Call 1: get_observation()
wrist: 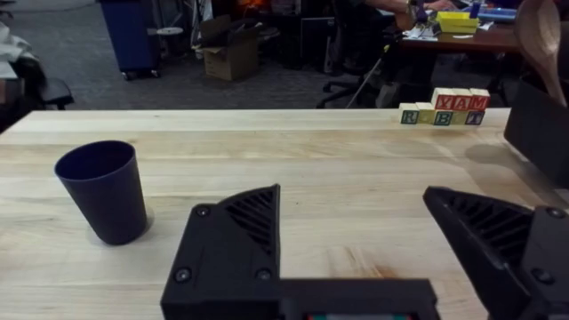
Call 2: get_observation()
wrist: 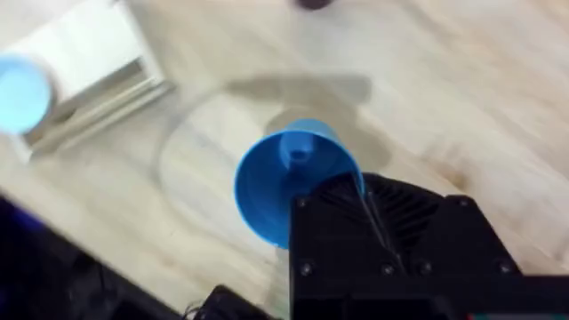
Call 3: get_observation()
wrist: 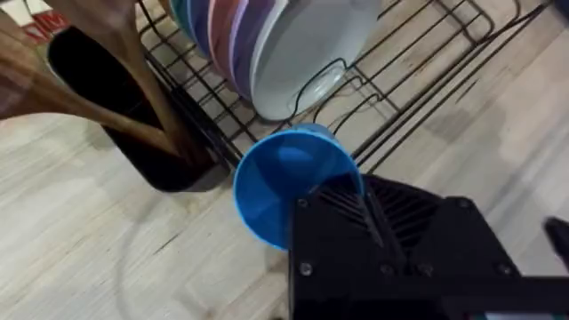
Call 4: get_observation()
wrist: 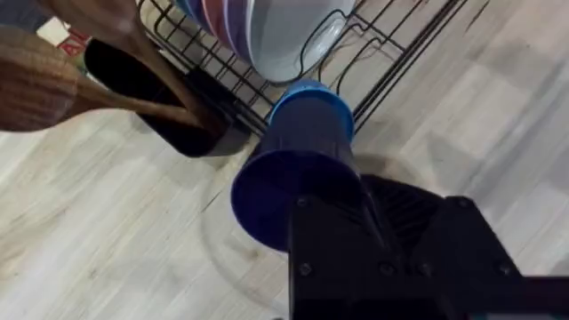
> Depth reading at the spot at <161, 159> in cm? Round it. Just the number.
41
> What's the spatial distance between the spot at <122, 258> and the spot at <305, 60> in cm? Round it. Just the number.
33
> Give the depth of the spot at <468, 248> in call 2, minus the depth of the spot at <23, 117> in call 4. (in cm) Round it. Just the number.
-9
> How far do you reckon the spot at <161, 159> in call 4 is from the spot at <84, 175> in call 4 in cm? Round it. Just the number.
10
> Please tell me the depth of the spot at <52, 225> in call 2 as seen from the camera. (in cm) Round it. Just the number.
44
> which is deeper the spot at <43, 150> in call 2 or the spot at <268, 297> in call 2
spot at <268, 297> in call 2
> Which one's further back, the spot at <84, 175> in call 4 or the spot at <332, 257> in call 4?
spot at <84, 175> in call 4
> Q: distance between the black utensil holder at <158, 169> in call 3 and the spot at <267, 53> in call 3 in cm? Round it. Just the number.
13
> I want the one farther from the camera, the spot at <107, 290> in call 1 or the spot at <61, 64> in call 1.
spot at <61, 64> in call 1
